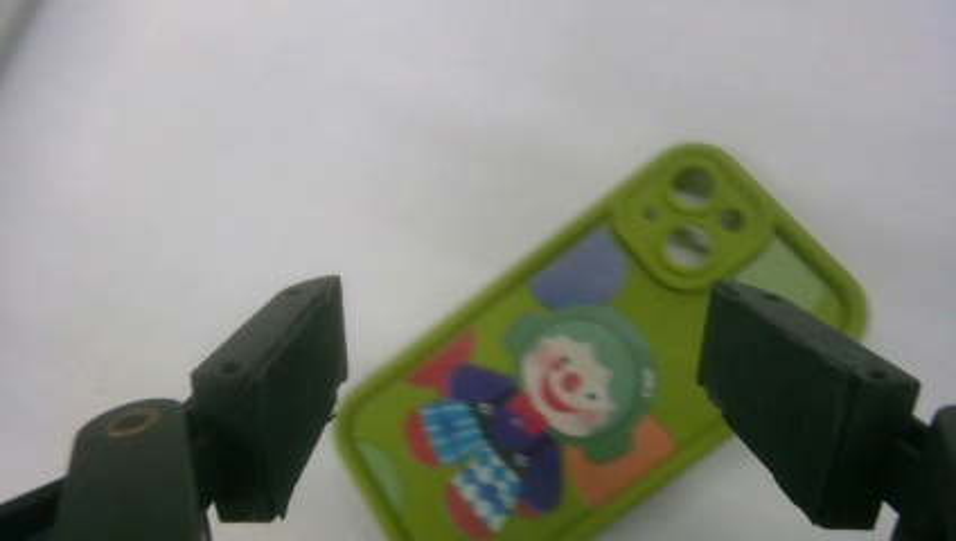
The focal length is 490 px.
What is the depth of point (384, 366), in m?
0.162
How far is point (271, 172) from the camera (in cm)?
20.0
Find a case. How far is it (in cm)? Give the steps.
Pixel: (598, 382)
Endpoints: (514, 269), (674, 476)
Size in the image = √((674 - 514)² + (476 - 269)²) = 262 px
True size ≈ 7.5 cm
Depth = focal length · true size / size in the image = 490 · 7.5 / 262 = 14.0 cm
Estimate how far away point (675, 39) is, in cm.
17.0
